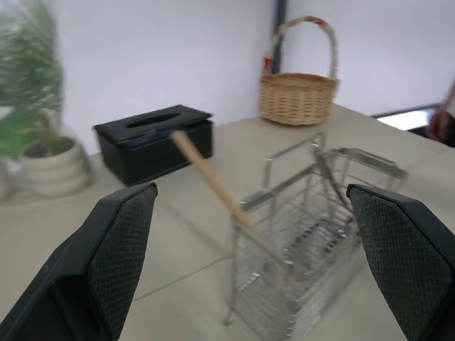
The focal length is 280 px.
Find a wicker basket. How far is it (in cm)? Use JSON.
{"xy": [293, 99], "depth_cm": 67.8}
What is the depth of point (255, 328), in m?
0.28
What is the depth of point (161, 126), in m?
0.50
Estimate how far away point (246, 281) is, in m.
0.26
